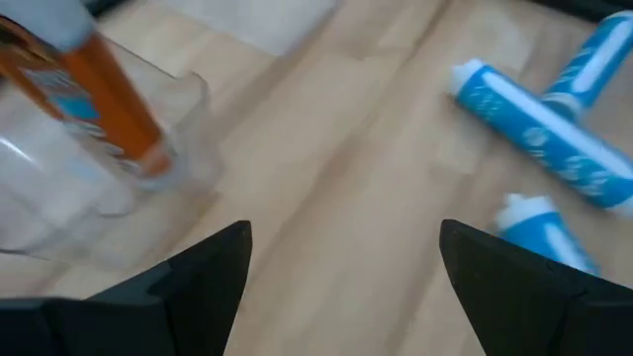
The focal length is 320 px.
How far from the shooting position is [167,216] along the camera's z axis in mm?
306

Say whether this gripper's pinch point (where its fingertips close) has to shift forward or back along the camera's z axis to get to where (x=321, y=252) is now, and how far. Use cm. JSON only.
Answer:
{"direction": "forward", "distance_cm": 18.7}

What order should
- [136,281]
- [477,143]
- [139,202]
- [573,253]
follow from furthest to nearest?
[477,143] → [139,202] → [573,253] → [136,281]

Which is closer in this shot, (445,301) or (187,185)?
(445,301)

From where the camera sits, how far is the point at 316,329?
26.6 centimetres

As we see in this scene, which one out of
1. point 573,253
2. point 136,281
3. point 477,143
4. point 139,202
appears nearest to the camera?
point 136,281

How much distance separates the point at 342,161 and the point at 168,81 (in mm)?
236

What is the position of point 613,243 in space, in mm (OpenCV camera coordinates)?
(289, 62, 312)

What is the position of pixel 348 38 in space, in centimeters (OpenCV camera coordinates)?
(4.0, -19.6, 43.8)

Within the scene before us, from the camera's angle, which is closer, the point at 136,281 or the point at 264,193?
the point at 136,281

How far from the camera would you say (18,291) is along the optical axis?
0.27m

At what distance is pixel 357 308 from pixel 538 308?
0.23 m

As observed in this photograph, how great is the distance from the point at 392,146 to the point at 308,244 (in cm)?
14.5

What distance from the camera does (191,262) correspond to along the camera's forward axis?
2.87 inches

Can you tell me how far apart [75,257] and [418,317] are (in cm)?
30.8

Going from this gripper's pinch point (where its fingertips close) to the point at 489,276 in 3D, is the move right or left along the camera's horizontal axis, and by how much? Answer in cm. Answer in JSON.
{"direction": "right", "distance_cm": 3.3}

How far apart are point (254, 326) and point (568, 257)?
261 millimetres

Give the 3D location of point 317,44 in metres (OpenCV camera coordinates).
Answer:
(-0.002, -0.185, 0.430)

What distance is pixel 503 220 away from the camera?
288 mm

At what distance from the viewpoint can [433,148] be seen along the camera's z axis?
1.171ft

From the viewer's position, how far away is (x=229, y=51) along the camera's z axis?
0.42 meters

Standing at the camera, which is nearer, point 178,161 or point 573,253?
point 573,253

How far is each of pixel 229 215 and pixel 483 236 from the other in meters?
0.26

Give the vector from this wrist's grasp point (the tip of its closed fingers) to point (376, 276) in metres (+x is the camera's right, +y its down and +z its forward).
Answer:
(0.041, 0.067, 0.178)

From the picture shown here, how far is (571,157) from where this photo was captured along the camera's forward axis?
1.026ft

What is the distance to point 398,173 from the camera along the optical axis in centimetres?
34.0

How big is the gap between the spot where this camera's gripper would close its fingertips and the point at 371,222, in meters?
0.21
